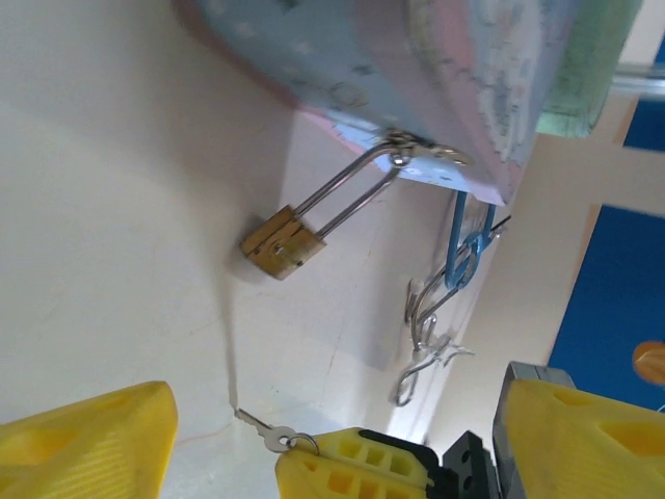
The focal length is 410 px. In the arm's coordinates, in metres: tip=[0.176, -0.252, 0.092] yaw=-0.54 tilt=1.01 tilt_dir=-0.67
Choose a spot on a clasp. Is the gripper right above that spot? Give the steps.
Clasp: at (449, 154)
Going straight down, the gripper lands at: (135, 294)
Gap right in the image ≈ 0.095 m
Gap up in the image ≈ 0.028 m
Image right, in the arm's axes = (cos(yaw), sin(yaw)) = (cos(-0.54), sin(-0.54)) = (0.858, -0.514)
Image up, in the arm's axes = (-sin(yaw), cos(yaw)) = (0.514, 0.858)
Move = gap right × image right + gap up × image up = 0.095 × (0.858, -0.514) + 0.028 × (0.514, 0.858) = (0.096, -0.025) m
Target = tip + move = (0.176, -0.252) + (0.096, -0.025) = (0.272, -0.277) m
Length of the move = √(0.096² + (-0.025)²) = 0.099 m
Lined up (within 0.02 m)? 0.099 ≥ 0.02, so no
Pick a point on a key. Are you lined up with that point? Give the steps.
Key: at (265, 428)
Going straight down, the gripper lands at: (135, 294)
Gap right in the image ≈ 0.038 m
Gap up in the image ≈ -0.111 m
Image right, in the arm's axes = (cos(yaw), sin(yaw)) = (cos(-0.54), sin(-0.54)) = (0.858, -0.514)
Image up, in the arm's axes = (-sin(yaw), cos(yaw)) = (0.514, 0.858)
Move = gap right × image right + gap up × image up = 0.038 × (0.858, -0.514) + (-0.111) × (0.514, 0.858) = (-0.024, -0.115) m
Target = tip + move = (0.176, -0.252) + (-0.024, -0.115) = (0.152, -0.367) m
Length of the move = √((-0.024)² + (-0.115)²) = 0.117 m
Lined up (within 0.02 m)? 0.117 ≥ 0.02, so no
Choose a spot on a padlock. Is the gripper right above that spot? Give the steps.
Padlock: at (283, 242)
Going straight down, the gripper lands at: (135, 294)
Gap right in the image ≈ 0.051 m
Gap up in the image ≈ -0.002 m
Image right, in the arm's axes = (cos(yaw), sin(yaw)) = (cos(-0.54), sin(-0.54)) = (0.858, -0.514)
Image up, in the arm's axes = (-sin(yaw), cos(yaw)) = (0.514, 0.858)
Move = gap right × image right + gap up × image up = 0.051 × (0.858, -0.514) + (-0.002) × (0.514, 0.858) = (0.043, -0.028) m
Target = tip + move = (0.176, -0.252) + (0.043, -0.028) = (0.219, -0.280) m
Length of the move = √(0.043² + (-0.028)²) = 0.051 m
Lined up (within 0.02 m)? 0.051 ≥ 0.02, so no
